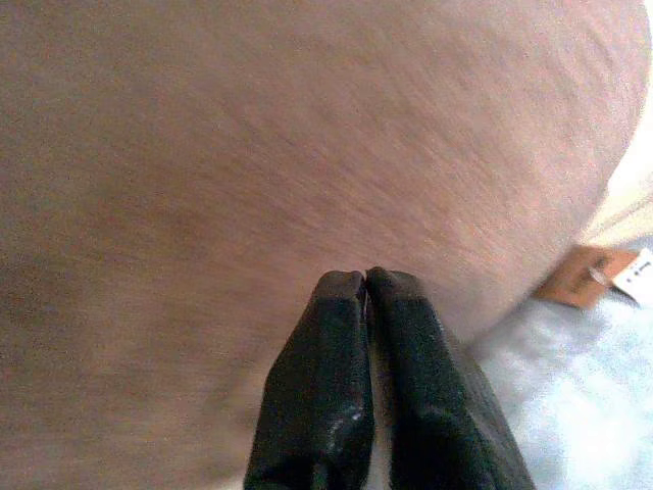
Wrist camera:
<question>What depth would a depth sensor at the camera report for the point at [223, 402]?
[A] 12.3 centimetres
[B] 5.9 centimetres</question>
<answer>A</answer>
<question>Which is the far one, the point at [115, 429] or the point at [298, 334]?
[A] the point at [115, 429]
[B] the point at [298, 334]</question>
<answer>A</answer>
<question>ok so the point at [187, 128] and the point at [427, 102], which one is further away from the camera in this shot
[A] the point at [187, 128]
[B] the point at [427, 102]</question>
<answer>B</answer>
<question>does the camera sit more than 9 centimetres from the point at [295, 163]
[A] Yes
[B] No</question>
<answer>A</answer>
<question>How far off is the point at [181, 322] from whoever took this picture?
[A] 7.8 centimetres
[B] 18.6 centimetres
[C] 5.1 centimetres
[D] 12.1 centimetres</question>
<answer>D</answer>
<question>How far off is the point at [223, 402] from the point at [181, 322]?
[A] 2.7 centimetres
[B] 4.8 centimetres</question>
<answer>A</answer>
